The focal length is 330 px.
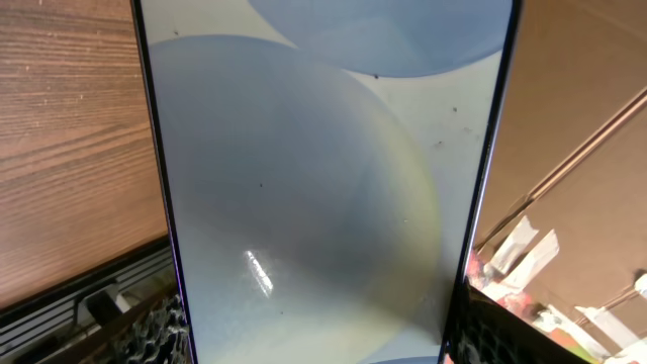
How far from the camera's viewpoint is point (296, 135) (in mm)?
73

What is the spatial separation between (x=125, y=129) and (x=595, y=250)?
1.01 metres

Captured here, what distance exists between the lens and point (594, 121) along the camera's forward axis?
72.2 cm

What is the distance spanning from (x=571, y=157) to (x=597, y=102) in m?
0.13

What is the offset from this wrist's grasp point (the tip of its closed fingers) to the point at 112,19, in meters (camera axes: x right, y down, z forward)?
(-0.144, -0.146, 0.128)

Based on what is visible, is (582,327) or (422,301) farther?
(582,327)

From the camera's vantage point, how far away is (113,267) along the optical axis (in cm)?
39.3

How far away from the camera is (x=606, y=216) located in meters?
0.77

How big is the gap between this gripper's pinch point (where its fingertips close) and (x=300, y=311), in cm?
0.8

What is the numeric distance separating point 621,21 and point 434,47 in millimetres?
877

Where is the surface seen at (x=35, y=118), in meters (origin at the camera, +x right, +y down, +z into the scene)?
(-0.202, -0.045, 0.228)

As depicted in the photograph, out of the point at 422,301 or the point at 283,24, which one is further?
the point at 422,301

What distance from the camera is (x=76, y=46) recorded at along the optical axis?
0.22 m

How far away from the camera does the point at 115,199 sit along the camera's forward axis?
338 millimetres

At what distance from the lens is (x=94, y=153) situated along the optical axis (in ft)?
0.92

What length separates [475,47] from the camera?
0.07 m

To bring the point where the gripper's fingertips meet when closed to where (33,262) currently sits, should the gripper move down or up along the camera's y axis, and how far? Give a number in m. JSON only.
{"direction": "down", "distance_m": 0.042}

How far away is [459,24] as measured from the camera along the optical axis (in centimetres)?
6.5

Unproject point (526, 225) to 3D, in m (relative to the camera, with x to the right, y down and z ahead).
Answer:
(0.535, 0.115, 0.865)

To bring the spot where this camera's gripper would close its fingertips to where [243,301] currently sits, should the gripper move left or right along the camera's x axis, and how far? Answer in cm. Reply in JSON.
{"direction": "left", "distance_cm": 2.1}

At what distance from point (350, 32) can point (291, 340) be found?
0.08 metres

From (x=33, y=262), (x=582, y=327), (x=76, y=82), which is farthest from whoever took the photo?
(x=582, y=327)

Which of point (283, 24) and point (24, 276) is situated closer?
point (283, 24)

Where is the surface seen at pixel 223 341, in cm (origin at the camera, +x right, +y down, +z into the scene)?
(-2.9, 4.5, 9.3)

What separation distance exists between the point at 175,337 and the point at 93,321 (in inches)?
16.71

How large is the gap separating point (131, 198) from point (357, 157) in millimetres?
357

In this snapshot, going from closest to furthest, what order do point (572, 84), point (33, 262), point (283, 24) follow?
1. point (283, 24)
2. point (33, 262)
3. point (572, 84)
